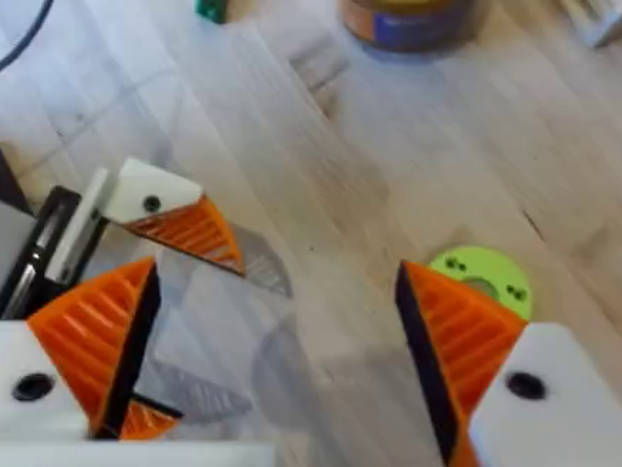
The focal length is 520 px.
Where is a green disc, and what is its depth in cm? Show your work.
Position in the image: (477, 265)
Edges: (449, 251), (531, 296)
Apparent size = √((531 - 449)² + (296 - 251)²) = 94 px
True size ≈ 7.1 cm
Distance from the camera = focal length × true size / apparent size = 520 × 7.1 / 94 = 39.3 cm
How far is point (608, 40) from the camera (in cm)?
43.8
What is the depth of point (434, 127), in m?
0.46
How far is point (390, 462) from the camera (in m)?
0.43
